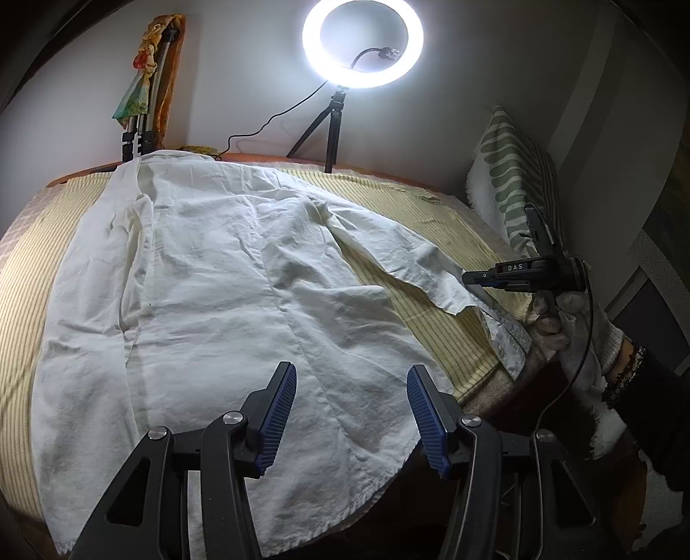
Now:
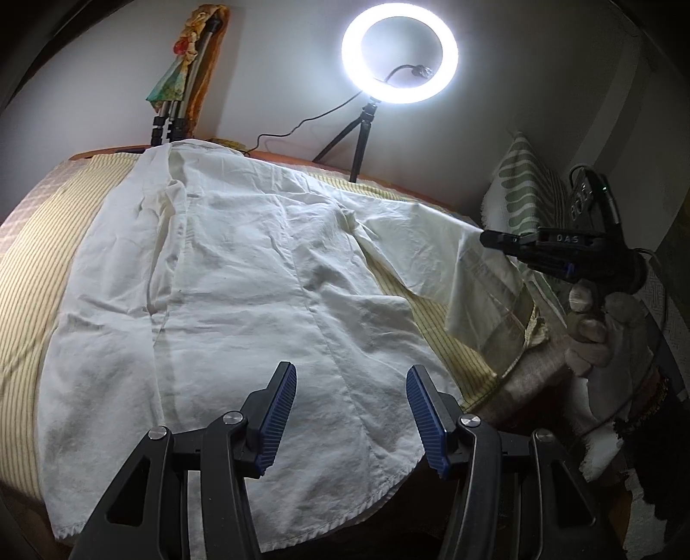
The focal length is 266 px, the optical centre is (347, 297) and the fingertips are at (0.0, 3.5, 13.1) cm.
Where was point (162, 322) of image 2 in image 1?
[135, 337]
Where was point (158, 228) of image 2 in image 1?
[128, 244]
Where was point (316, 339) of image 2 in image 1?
[287, 339]
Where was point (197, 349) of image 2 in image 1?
[168, 362]
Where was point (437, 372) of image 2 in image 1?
[424, 363]
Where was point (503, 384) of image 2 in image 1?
[500, 366]
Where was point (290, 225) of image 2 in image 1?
[259, 224]
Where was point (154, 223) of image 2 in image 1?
[124, 240]
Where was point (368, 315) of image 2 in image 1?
[343, 309]
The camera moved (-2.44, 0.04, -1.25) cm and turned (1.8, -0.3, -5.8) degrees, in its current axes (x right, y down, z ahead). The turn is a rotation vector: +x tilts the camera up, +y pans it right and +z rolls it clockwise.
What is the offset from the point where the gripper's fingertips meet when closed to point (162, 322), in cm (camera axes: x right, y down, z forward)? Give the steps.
Same point in image 1: (135, 337)
Lens distortion: too large to triangulate
Depth by eye ≈ 16.8 cm
Right of the camera ≈ -14.2 cm
Down from the camera ≈ 1.9 cm
Offset = (right, down, depth) - fingertips = (-14.2, 1.9, 16.8) - (0.0, 3.5, 13.1) = (-14.2, -1.6, 3.7) cm
Would closing now pinch that exact spot? no
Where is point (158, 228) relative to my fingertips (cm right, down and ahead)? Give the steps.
Same point in image 1: (128, 244)
Lens distortion: too large to triangulate
Depth by eye ≈ 22.0 cm
Right of the camera ≈ -19.8 cm
Down from the camera ≈ -7.2 cm
Offset = (right, down, depth) - fingertips = (-19.8, -7.2, 22.0) - (0.0, 3.5, 13.1) = (-19.8, -10.7, 8.9) cm
Would closing now pinch that exact spot? no
